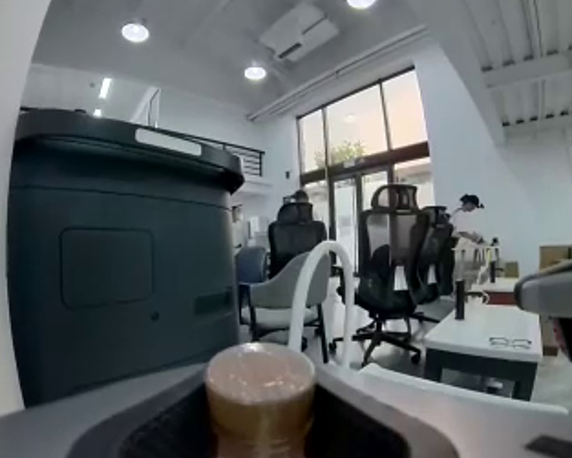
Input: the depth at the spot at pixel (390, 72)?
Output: about 4.9 m
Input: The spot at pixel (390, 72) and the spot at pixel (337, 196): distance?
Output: about 2.7 m
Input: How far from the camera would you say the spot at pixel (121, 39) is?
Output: about 3.7 m
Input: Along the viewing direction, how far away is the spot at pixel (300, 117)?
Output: about 6.3 m
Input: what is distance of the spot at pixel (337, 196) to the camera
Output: about 5.8 m
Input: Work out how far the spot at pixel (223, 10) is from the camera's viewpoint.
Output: about 3.8 m
